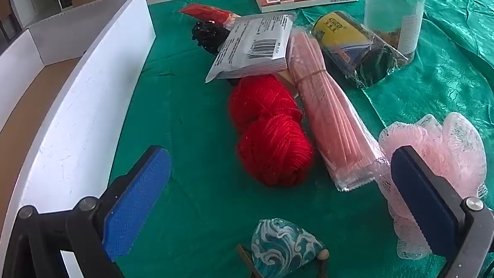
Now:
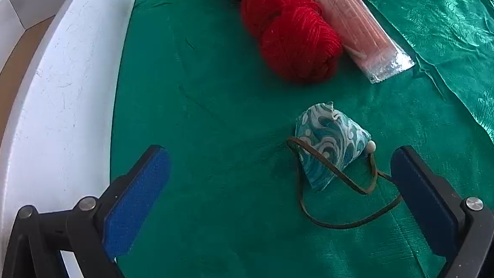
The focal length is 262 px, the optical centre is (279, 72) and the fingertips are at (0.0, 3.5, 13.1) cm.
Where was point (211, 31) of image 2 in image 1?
[204, 115]
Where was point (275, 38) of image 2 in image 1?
[248, 146]
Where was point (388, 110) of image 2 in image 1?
[352, 219]
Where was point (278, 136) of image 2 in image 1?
[240, 234]
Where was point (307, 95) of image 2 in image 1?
[276, 196]
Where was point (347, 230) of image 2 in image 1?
out of view
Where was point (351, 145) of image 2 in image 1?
[298, 257]
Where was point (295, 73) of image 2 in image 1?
[263, 180]
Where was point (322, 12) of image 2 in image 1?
[303, 115]
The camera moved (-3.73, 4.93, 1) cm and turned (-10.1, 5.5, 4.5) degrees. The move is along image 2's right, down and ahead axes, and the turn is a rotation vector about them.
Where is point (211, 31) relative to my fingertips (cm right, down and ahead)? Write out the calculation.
Same point in image 1: (204, 115)
Lens distortion: too large to triangulate
Depth by eye ≈ 27.0 cm
Right of the camera ≈ -7.3 cm
Down from the camera ≈ -4.4 cm
From the fingertips = (right, down, depth) − fingertips = (-7.3, -4.4, 27.0) − (0.0, 3.5, 13.1) = (-7.3, -7.9, 13.9) cm
Between the fingers? no
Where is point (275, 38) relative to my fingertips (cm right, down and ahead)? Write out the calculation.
Same point in image 1: (248, 146)
Lens distortion: small
Corrected for the turn = (248, 146) rotated by (10.1, -5.5, -4.5) degrees = (228, 102)
Parallax in y = 102 − 38 = 64 px
Pixels from centre = 102 − 72 = 30 px
Depth = (focal length × move down − pixels from centre × move ahead) ÷ parallax = (262 × 4.93 − 30 × 1) ÷ 64 = (1291.66 − 30) ÷ 64 = 1261.66 ÷ 64 = 19.7 cm
Right of the camera = (x − centre x) × depth ÷ focal length = (275 − 279) × 19.7 ÷ 262 = -0.3 cm
Down from the camera = (y − centre y) × depth ÷ focal length = (38 − 72) × 19.7 ÷ 262 = -2.6 cm
From the fingertips = (right, down, depth) − fingertips = (-0.3, -2.6, 19.7) − (0.0, 3.5, 13.1) = (-0.3, -6.1, 6.6) cm
Between the fingers? no
